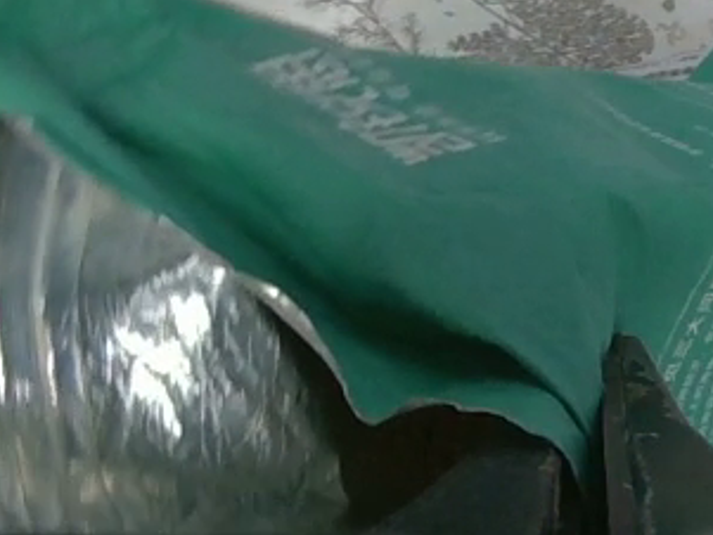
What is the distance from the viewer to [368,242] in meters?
0.143

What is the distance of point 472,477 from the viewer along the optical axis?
0.093 meters

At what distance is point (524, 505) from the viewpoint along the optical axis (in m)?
0.084

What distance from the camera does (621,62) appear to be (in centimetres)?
45.3

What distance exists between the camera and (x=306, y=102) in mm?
155

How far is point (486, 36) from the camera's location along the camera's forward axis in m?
0.467

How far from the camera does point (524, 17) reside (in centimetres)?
46.4

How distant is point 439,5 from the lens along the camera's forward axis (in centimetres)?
47.2

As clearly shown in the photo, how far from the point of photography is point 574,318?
0.135 meters
